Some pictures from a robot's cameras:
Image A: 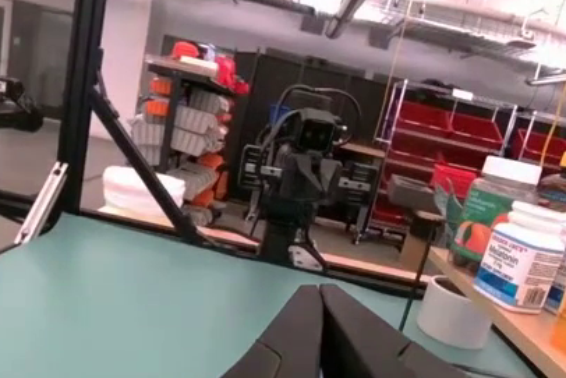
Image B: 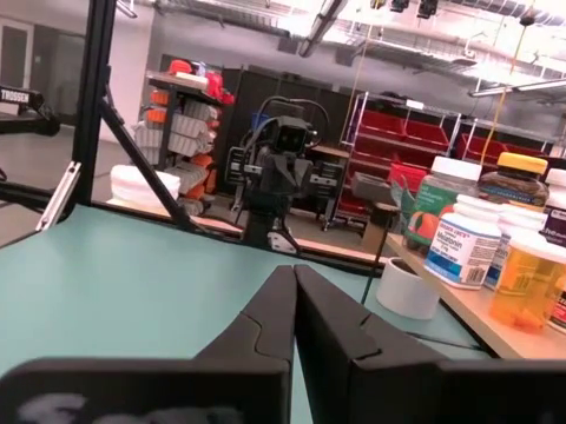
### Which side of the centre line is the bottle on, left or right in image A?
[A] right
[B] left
A

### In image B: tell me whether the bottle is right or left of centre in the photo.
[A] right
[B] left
A

